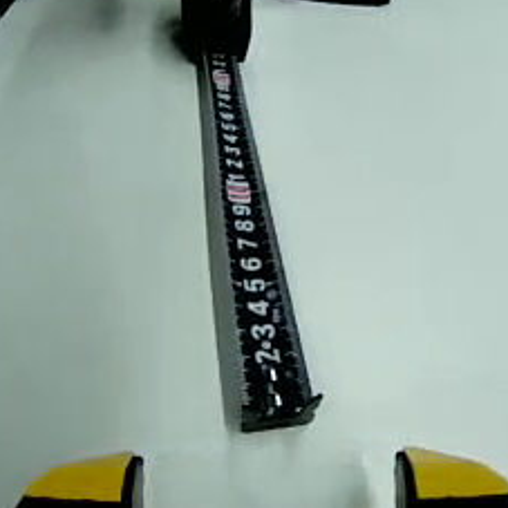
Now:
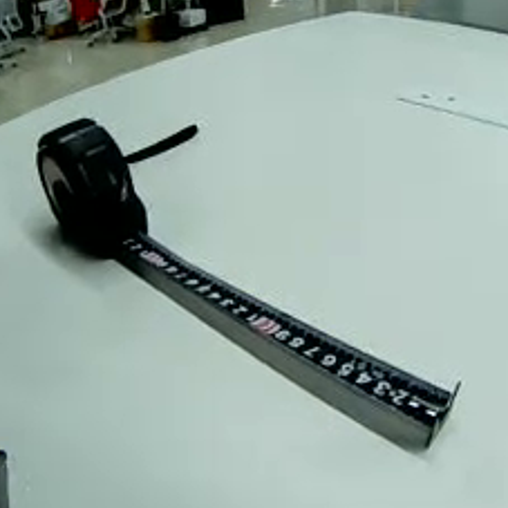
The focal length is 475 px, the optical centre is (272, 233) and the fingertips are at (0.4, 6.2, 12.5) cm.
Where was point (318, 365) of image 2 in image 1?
[237, 265]
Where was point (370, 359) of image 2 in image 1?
[285, 295]
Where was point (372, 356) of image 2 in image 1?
[289, 295]
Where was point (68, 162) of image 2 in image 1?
out of view
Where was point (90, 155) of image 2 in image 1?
out of view
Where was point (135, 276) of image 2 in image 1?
[196, 88]
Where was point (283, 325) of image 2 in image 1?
[253, 201]
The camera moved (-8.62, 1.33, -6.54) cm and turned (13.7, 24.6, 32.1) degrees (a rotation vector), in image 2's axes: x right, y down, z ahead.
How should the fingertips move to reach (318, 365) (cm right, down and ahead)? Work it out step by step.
Match in image 1: (237, 265)
Lens distortion: small
With the camera's turn undone = (237, 265) rotated by (-13.7, -24.6, -32.1) degrees = (78, 470)
Shift in x = 78 - 318 = -240 px
Pixels from centre = 78 - 272 = -194 px
Depth = (focal length × move right - pixels from centre × move ahead) / shift = (475 × (-8.62) - (-194) × (-6.54)) / (-240) = (-4094.5 - 1268.76) / (-240) = -5363.26 / (-240) = 22.3 cm
Right of the camera ≈ 2.2 cm
Down from the camera ≈ 6.4 cm
Offset = (right, down, depth) - fingertips = (2.2, 6.4, 22.3) - (0.4, 6.2, 12.5) = (1.8, 0.2, 9.8) cm
Between the fingers? no
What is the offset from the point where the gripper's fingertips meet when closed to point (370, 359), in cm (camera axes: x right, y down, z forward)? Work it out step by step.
Match in image 1: (285, 295)
Lens distortion: small
With the camera's turn undone = (285, 295) rotated by (-13.7, -24.6, -32.1) degrees = (147, 463)
Shift in x = 147 - 370 = -223 px
Pixels from centre = 147 - 272 = -125 px
Depth = (focal length × move right - pixels from centre × move ahead) / shift = (475 × (-8.62) - (-125) × (-6.54)) / (-223) = (-4094.5 - 817.5) / (-223) = -4912 / (-223) = 22.0 cm
Right of the camera ≈ 4.7 cm
Down from the camera ≈ 6.1 cm
Offset = (right, down, depth) - fingertips = (4.7, 6.1, 22.0) - (0.4, 6.2, 12.5) = (4.3, -0.1, 9.5) cm
Between the fingers? no
